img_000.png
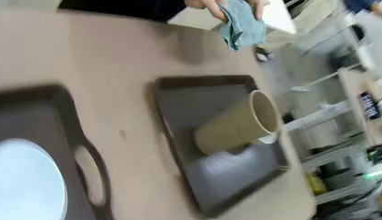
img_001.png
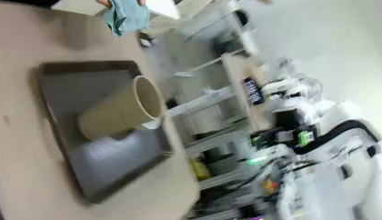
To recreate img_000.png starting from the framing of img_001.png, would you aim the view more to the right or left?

left

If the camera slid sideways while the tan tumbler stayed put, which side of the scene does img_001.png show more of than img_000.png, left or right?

right

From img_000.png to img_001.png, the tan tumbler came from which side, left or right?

right

